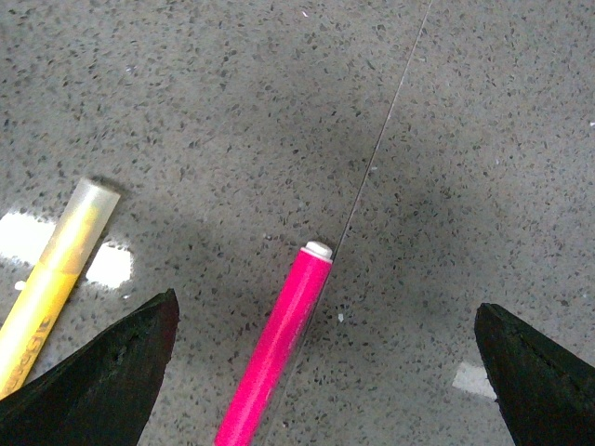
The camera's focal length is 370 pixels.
In the gripper frame, the yellow marker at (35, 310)'s up/down displacement from the approach line is 0.9 inches down.
Taken left-right from the claw, the yellow marker is located 4.0 inches to the left.
The left-right offset of the pink pen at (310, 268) with respect to the end effector is 0.1 inches to the left.
In this image, the depth of the yellow marker is roughly 5.2 inches.
Projected onto the approach axis, the distance from the fingertips to the pink pen comes to 1.9 inches.
